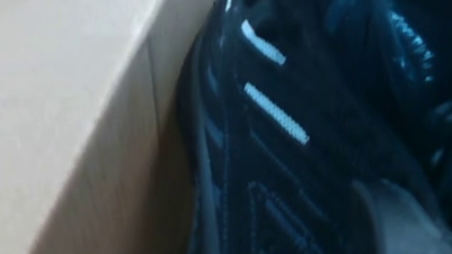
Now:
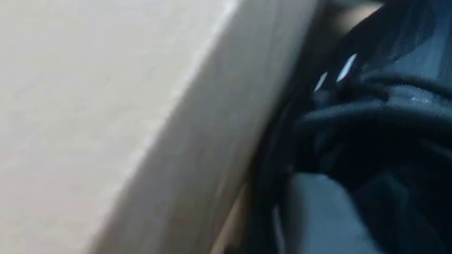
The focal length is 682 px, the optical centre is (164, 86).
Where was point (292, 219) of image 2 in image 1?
on the gripper
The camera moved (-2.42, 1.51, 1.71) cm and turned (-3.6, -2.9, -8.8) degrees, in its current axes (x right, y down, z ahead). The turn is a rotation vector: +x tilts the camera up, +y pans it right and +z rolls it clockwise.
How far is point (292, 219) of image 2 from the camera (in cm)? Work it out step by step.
In image 1: it moves with the camera, so can't triangulate
Depth by eye ~ 9.5 cm
